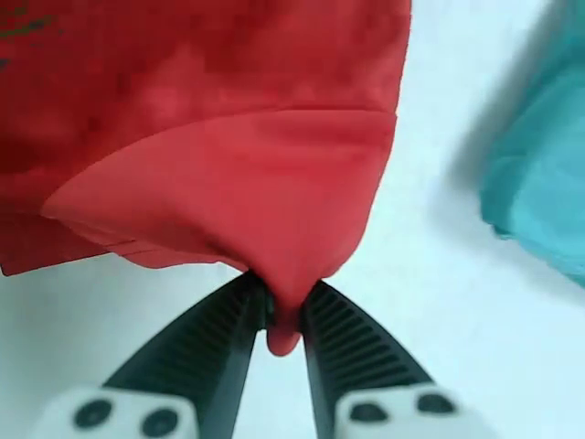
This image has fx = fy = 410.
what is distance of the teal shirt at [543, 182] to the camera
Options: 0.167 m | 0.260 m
0.167 m
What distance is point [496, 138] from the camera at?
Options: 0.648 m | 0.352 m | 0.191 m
0.191 m
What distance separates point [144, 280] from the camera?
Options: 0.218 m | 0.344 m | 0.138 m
0.218 m
